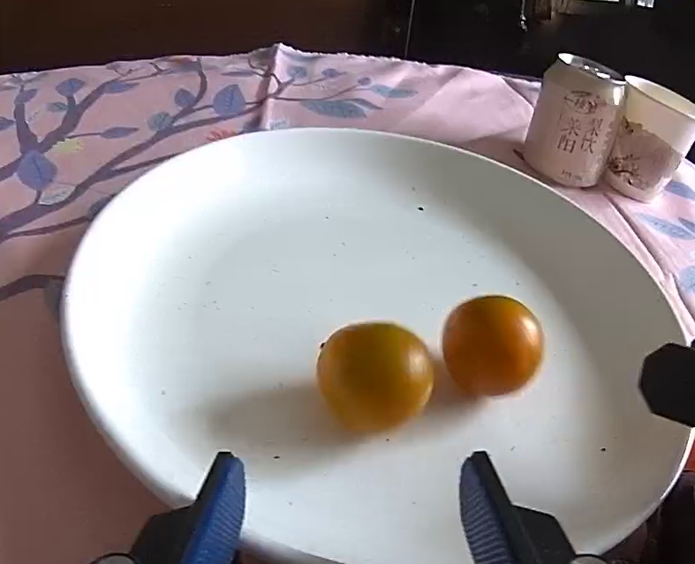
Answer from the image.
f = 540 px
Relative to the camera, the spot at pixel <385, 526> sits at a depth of 14.9 centimeters.
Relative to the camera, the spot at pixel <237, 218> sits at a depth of 25.9 centimeters.
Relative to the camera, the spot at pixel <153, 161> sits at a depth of 32.1 centimeters.
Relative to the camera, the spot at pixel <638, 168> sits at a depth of 36.5 centimeters.
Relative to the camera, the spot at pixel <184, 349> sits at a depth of 19.7 centimeters.
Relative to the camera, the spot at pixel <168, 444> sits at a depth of 15.2 centimeters.
